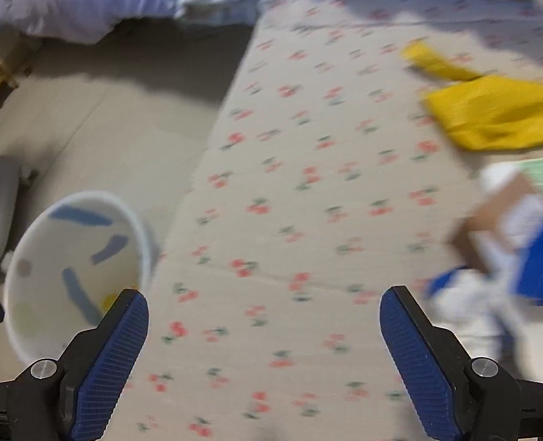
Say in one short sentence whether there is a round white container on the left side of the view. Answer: Yes, there is a round white container on the left.
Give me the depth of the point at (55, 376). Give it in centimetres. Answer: 6.6 cm
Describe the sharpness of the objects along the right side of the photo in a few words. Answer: Blurry, with smeared edges.
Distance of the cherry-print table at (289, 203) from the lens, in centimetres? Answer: 25.7 cm
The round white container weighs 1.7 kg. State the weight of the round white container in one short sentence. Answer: The round white container weighs 1.7 kg.
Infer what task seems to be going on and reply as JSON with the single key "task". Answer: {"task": "picking up or sorting small items on a table"}
